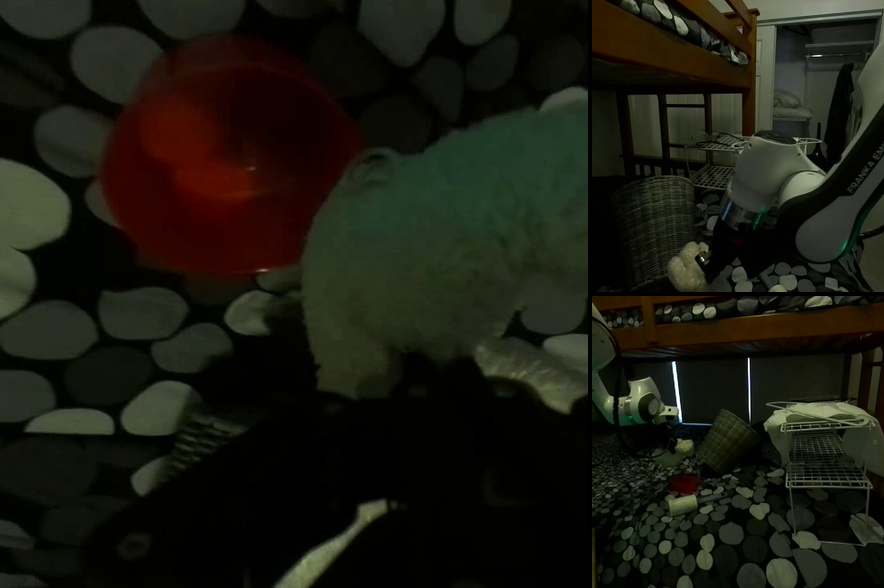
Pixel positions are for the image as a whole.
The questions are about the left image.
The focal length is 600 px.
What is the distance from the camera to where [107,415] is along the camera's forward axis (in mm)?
429

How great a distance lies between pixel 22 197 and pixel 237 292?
0.427 feet

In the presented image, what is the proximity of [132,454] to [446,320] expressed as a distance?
37.7cm

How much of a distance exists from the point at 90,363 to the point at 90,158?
0.491 ft

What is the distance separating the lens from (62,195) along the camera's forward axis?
0.311m

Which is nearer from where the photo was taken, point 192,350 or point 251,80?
point 251,80

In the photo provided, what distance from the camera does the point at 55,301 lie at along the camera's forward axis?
355mm

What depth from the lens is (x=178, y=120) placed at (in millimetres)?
290

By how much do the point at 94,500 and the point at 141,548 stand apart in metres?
0.457

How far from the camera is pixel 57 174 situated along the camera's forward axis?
0.993 ft

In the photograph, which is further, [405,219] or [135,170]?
[135,170]

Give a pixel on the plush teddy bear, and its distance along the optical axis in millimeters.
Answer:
(480, 220), 136 millimeters

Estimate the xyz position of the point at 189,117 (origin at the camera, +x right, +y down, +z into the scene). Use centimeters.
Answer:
(-5.0, -8.5, 29.0)

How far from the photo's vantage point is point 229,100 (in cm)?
28.6

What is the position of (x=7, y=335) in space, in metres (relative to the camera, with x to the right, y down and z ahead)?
(-0.172, 0.025, 0.367)

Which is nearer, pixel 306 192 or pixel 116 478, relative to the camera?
pixel 306 192

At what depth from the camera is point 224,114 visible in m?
0.292

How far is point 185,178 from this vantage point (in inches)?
12.36
